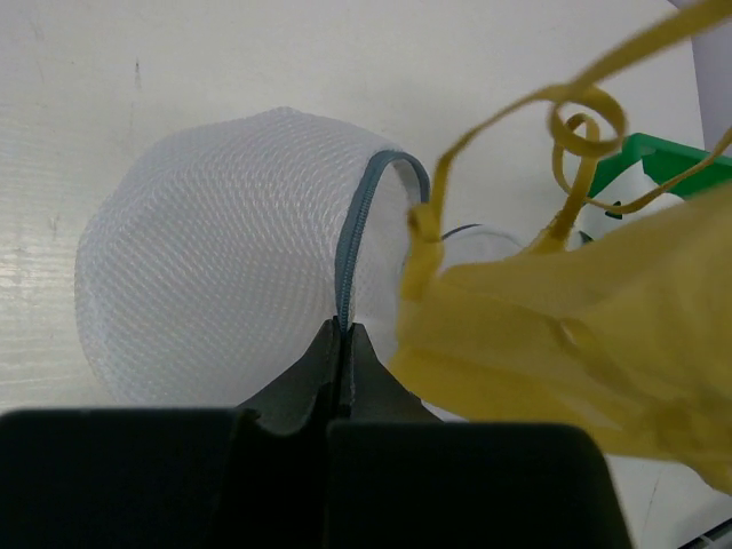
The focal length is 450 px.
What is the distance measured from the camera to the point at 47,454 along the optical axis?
3.2 centimetres

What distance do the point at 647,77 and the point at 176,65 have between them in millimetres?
582

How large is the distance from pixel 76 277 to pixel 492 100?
35.1 cm

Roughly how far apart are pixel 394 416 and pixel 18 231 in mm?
216

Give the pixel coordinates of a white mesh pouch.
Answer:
(217,286)

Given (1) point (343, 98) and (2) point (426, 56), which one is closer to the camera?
(1) point (343, 98)

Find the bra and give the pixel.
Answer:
(572, 343)

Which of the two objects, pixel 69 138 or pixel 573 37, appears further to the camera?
pixel 573 37

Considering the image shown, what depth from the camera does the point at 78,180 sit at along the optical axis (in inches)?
8.70

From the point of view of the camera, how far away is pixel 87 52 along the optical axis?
0.229 meters

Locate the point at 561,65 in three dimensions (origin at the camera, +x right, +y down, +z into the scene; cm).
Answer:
(20.5, -22.1, 46.2)

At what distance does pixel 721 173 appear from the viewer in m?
0.529

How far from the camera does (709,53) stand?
68.0cm

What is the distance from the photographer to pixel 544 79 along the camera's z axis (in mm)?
444

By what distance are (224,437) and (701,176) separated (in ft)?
2.148

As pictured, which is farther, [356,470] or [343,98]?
[343,98]

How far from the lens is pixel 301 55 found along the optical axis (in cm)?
29.8

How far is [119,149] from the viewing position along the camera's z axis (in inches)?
9.14

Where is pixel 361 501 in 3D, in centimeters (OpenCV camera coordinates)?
(0.0, 1.5, 3.0)
